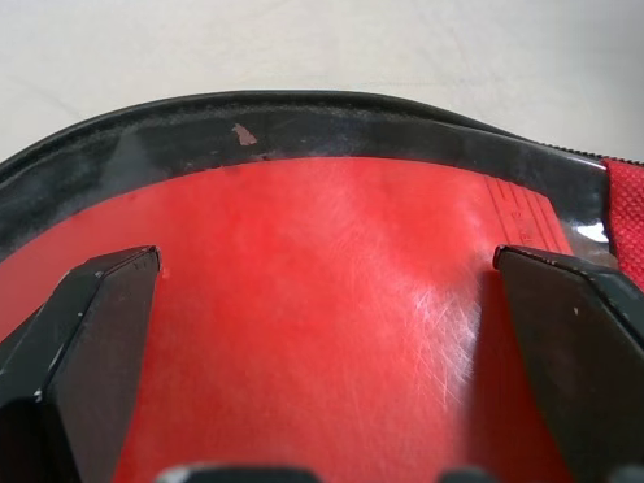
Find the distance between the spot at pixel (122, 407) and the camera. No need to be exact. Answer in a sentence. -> Its depth is about 8cm.
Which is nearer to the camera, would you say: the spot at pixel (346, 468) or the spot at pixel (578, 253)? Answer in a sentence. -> That would be the spot at pixel (346, 468).
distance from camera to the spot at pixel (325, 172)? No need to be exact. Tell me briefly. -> Around 12cm.
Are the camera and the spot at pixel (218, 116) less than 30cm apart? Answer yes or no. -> Yes.
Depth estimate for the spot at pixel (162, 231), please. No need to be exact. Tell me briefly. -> 11cm.
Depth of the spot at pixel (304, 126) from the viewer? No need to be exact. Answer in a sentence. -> I'd estimate 13cm.
